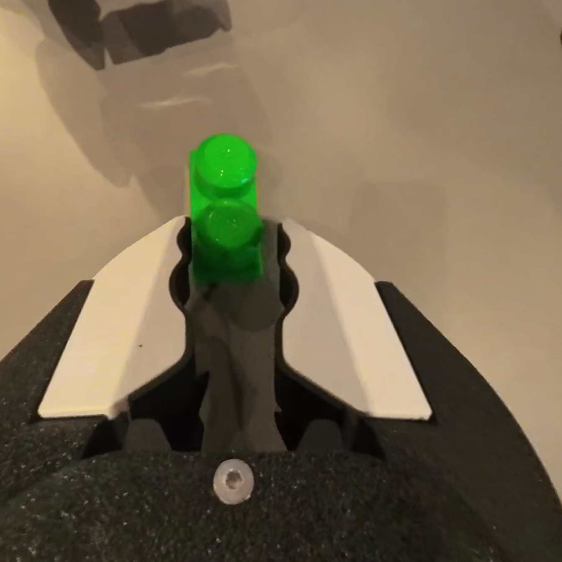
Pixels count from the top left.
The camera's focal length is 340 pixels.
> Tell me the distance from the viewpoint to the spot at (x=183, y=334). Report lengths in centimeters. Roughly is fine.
Close to 8 cm.
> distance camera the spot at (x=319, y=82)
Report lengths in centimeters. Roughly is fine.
21 cm, roughly.
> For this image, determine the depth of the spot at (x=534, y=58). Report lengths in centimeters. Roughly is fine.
Somewhere near 26 cm.
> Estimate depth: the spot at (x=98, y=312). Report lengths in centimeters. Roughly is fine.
The camera is 8 cm from the spot at (x=98, y=312).
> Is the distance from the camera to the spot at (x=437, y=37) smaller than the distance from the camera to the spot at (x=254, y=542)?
nope
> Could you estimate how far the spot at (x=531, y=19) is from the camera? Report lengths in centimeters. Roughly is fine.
Maybe 27 cm.
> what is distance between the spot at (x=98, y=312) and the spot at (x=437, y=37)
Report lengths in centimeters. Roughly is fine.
Best guess: 29 cm.
